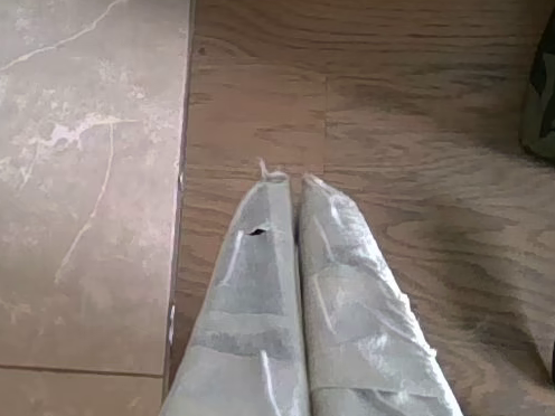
1. Compute the depth of the spot at pixel (218, 11) in camera coordinates. In centimeters, please. Just the number.
70.4
2. Depth reading at the spot at pixel (30, 348) in centimeters? Just the number.
61.8
3. Based on this photo, what's the distance between the spot at pixel (263, 148) and the spot at pixel (498, 183) in centimeters? Just the number.
22.0
4. Now find how far the spot at pixel (551, 218) is from the spot at pixel (364, 173). In centimeters, please. Just the number.
17.6
5. Checking: how far is the spot at pixel (21, 97) from my camera right now in centimeters? Just the number.
66.8
6. How much is the distance from the spot at pixel (218, 11) to the spot at pixel (21, 97) in centimeters? Just the number.
20.5
